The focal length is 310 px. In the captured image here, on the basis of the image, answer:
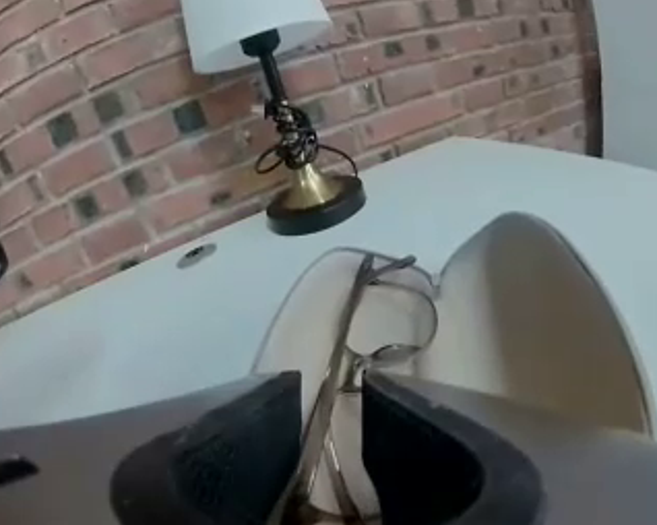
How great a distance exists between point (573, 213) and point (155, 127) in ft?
1.683

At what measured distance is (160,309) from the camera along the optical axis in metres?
0.323

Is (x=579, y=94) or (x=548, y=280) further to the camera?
(x=579, y=94)

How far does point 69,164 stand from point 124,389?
1.111 feet

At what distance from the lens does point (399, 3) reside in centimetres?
40.6

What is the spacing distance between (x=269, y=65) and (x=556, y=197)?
13.21 inches

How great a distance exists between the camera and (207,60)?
0.269 metres

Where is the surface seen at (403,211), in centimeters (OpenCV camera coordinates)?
(8.5, -5.6, 33.9)

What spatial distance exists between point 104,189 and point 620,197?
0.632 meters

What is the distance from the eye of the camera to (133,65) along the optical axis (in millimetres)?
335

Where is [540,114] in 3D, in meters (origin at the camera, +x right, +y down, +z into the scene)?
(0.503, -0.337, 0.597)

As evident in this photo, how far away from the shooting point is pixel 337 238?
13.25 inches

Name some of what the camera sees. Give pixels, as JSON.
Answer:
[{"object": "glasses", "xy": [364, 321]}]

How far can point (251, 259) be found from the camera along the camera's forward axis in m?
0.354

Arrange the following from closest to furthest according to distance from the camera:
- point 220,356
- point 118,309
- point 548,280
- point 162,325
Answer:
1. point 548,280
2. point 220,356
3. point 162,325
4. point 118,309

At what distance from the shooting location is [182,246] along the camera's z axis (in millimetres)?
451

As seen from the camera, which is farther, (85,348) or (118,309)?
(118,309)

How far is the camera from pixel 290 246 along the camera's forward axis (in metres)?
0.354
